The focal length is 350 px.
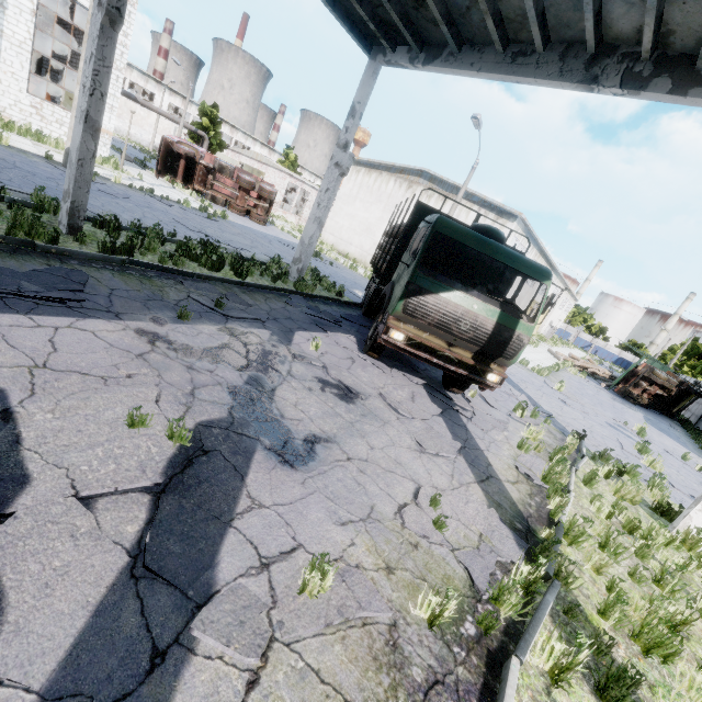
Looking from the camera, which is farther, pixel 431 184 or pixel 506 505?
pixel 431 184

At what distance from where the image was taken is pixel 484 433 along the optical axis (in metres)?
7.69

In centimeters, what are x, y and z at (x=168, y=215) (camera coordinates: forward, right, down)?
(1464, -762, -565)

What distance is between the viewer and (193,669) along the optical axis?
2.14 meters

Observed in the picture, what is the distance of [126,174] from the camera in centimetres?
1920

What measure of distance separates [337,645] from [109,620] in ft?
5.08

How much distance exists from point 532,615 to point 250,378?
4577 millimetres

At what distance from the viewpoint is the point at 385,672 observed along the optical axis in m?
2.57

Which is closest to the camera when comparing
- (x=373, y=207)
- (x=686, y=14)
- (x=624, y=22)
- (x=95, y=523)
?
(x=95, y=523)

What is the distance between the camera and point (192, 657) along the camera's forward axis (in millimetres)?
2188

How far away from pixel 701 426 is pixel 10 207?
130 ft

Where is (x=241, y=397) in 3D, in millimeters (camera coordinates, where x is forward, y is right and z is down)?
(4969, -1545, 660)

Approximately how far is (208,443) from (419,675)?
9.25ft

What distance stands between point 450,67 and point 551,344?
136 ft

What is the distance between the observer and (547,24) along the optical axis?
311 inches

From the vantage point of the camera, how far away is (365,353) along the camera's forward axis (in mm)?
8820

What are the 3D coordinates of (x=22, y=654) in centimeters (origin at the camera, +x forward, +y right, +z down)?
(188, -176, 163)

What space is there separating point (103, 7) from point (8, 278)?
5.37 meters

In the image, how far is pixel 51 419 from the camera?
3.29 m

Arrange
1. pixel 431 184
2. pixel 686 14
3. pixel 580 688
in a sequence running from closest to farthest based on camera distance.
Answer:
pixel 580 688, pixel 686 14, pixel 431 184

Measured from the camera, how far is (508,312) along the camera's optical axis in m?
7.30

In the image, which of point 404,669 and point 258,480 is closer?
point 404,669

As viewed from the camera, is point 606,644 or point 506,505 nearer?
point 606,644
